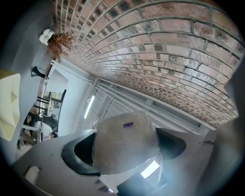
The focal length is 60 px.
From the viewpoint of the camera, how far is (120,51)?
0.39 meters

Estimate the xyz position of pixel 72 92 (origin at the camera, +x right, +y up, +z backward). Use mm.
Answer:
(-2740, 311, -2698)

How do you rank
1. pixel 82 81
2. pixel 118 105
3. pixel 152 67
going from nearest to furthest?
pixel 152 67 < pixel 118 105 < pixel 82 81

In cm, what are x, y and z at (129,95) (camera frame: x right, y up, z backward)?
(23.5, 10.1, -201.1)

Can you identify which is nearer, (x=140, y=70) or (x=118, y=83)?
(x=140, y=70)

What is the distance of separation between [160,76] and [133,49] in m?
0.31

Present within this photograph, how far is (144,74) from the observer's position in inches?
22.21

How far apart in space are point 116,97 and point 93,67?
1.17 metres

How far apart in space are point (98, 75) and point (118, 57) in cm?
198.3

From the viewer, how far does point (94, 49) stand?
49.9cm

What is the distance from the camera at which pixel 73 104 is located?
2956 mm

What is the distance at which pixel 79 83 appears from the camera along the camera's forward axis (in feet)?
9.20

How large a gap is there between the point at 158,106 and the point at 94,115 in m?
2.91

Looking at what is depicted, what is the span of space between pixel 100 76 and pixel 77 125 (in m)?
3.48

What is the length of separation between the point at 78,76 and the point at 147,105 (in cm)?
337.7

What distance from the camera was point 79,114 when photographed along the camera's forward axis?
3.04m

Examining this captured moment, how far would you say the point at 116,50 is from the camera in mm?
402

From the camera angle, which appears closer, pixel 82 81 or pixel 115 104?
pixel 115 104

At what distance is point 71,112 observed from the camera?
297.1 centimetres

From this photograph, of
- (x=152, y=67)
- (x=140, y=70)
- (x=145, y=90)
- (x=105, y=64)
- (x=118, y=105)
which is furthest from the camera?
(x=118, y=105)

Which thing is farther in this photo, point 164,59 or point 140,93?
point 140,93

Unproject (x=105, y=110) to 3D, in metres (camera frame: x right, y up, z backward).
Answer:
(-0.709, -0.513, -2.383)

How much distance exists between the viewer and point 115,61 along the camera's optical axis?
574 mm
